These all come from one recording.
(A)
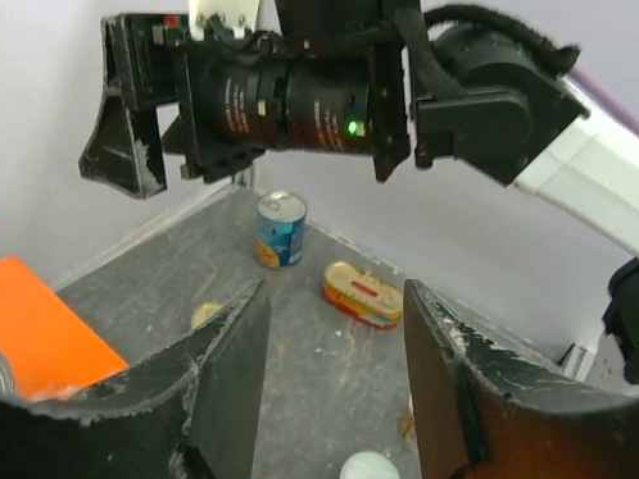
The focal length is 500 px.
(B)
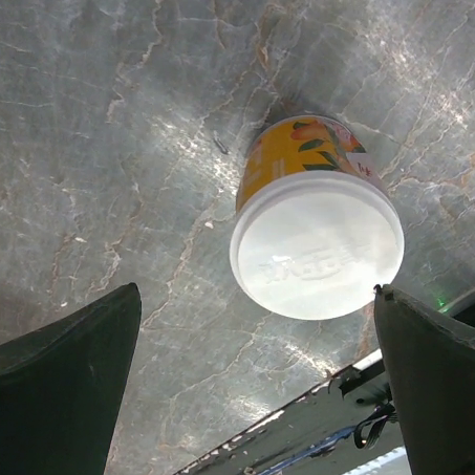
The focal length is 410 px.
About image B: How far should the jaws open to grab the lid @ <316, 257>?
Best guess: 0.064 m.
